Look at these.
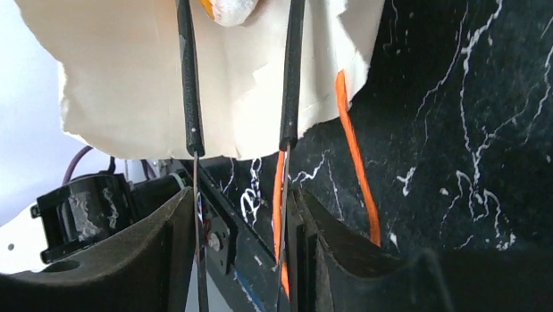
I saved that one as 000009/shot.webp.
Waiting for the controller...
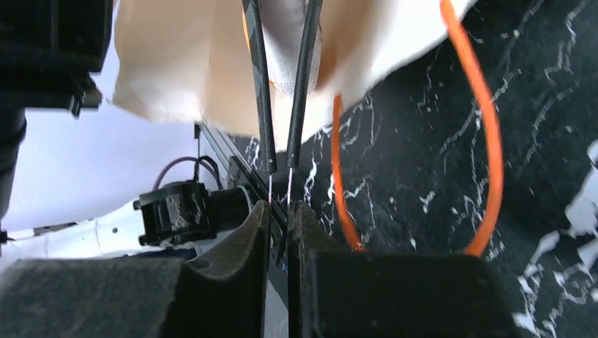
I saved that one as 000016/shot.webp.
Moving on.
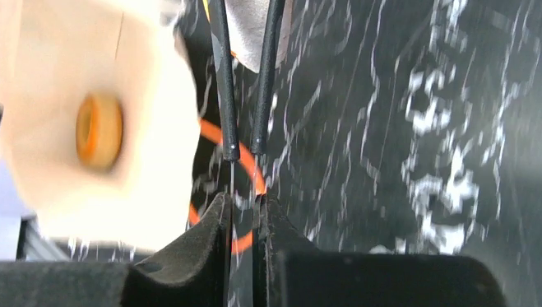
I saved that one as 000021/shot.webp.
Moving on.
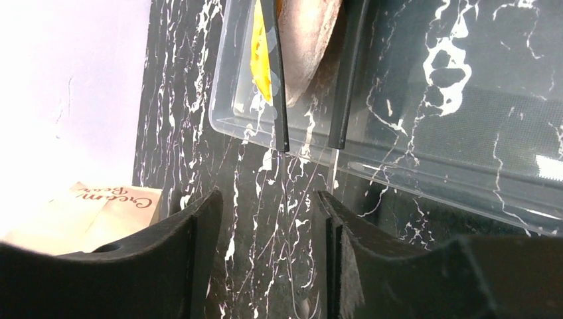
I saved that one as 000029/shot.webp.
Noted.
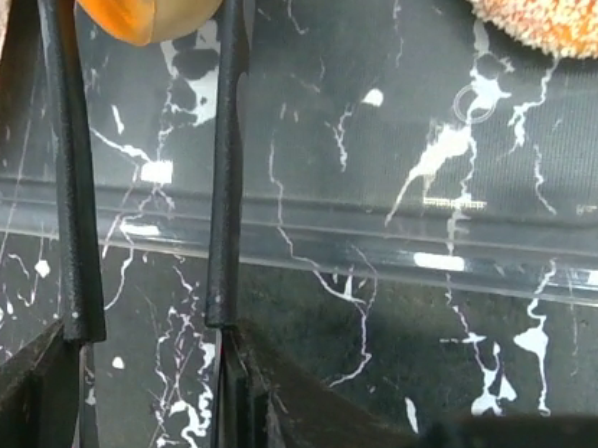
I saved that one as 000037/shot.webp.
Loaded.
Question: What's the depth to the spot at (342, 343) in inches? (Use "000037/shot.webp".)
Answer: 7.8 inches

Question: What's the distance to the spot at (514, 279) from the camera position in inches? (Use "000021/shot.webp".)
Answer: 8.6 inches

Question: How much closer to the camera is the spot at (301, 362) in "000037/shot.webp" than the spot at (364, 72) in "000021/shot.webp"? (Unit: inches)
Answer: 3.2 inches

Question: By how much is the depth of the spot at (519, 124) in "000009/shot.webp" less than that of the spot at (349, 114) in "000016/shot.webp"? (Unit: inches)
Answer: 4.7 inches

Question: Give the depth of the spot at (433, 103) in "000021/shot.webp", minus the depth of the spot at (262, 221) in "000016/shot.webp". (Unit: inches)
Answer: 5.4 inches

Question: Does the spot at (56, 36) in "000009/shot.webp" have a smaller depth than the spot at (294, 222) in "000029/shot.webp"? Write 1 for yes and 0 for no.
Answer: 1

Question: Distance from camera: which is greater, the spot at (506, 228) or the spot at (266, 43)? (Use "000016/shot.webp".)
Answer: the spot at (506, 228)

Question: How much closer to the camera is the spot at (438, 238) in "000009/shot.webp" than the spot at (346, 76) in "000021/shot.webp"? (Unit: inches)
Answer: 4.3 inches

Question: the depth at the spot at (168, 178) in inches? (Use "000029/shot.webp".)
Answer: 17.5 inches

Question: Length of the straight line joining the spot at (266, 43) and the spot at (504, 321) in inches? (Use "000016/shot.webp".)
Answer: 5.3 inches

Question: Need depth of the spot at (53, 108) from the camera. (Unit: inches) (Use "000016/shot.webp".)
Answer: 6.0 inches

